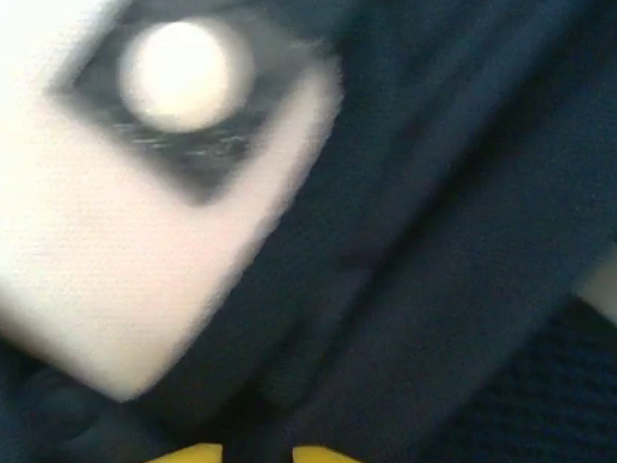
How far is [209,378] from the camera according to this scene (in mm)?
86

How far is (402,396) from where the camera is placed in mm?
91

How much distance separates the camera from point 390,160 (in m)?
0.087

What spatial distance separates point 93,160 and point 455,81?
0.052 m

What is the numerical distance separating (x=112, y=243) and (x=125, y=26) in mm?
29

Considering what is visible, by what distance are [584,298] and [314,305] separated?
0.043 m

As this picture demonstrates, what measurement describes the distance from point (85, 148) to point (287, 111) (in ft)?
0.090

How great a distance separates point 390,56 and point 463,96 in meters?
0.012

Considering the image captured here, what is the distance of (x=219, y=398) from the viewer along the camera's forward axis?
3.48 inches

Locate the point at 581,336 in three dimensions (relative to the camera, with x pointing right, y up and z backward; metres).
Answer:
(0.043, -0.017, -0.098)

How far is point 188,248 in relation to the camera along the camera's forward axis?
8.1 cm

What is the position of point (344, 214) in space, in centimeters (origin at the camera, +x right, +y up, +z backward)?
(0.5, 0.2, -8.6)

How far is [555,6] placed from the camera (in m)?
0.089

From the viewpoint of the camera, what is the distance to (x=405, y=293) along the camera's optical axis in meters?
0.092

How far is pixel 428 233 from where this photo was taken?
3.65 inches

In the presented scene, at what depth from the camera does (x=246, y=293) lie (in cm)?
8.4

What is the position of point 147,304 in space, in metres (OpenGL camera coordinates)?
(-0.022, -0.010, -0.081)
